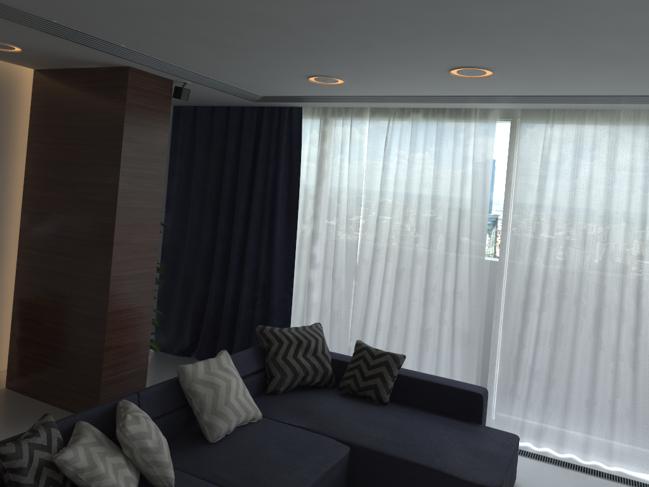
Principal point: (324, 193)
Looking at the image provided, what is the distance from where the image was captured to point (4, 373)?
4571 millimetres

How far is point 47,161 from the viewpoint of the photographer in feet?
14.3

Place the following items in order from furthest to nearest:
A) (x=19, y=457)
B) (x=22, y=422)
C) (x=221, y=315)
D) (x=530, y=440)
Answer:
(x=221, y=315) → (x=530, y=440) → (x=22, y=422) → (x=19, y=457)

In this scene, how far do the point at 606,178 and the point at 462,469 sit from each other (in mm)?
2272

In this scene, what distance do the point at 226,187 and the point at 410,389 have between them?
2.63 m

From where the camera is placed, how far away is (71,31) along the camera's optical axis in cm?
313

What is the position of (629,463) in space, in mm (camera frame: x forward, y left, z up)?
(3934, -2140, -1894)

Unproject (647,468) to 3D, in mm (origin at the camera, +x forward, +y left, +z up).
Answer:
(3885, -2241, -1910)

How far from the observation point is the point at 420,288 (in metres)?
4.76

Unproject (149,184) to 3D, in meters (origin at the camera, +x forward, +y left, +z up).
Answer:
(4.26, 1.33, 0.07)

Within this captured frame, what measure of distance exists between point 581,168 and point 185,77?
9.95 ft

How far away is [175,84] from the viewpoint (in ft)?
15.1

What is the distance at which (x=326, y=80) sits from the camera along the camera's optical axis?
3.87 metres

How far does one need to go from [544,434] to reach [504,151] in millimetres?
2178

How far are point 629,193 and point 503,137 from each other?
40.1 inches

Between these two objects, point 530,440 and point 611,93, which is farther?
point 530,440

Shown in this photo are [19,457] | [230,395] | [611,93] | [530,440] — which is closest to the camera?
[19,457]

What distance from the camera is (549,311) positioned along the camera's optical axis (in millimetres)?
4249

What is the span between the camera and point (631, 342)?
3953 mm

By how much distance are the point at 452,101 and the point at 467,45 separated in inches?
59.3

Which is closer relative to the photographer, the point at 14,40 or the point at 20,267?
the point at 14,40

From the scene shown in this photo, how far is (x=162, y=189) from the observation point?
439cm

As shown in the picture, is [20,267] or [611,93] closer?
[611,93]
